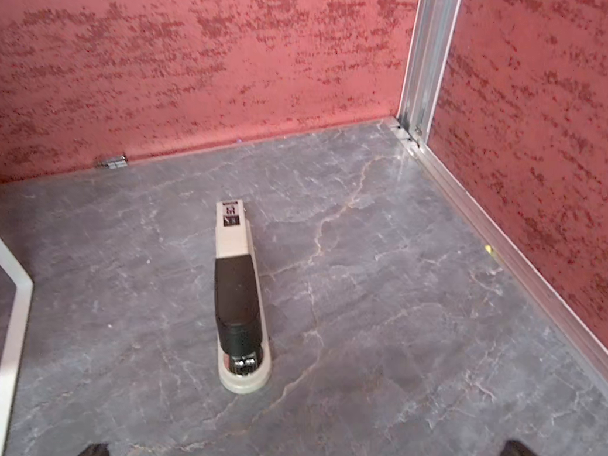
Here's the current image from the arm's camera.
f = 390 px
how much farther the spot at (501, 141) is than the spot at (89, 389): 6 inches
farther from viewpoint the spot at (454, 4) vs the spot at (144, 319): The spot at (454, 4)
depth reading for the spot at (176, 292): 13 inches
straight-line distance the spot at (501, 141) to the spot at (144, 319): 15 inches
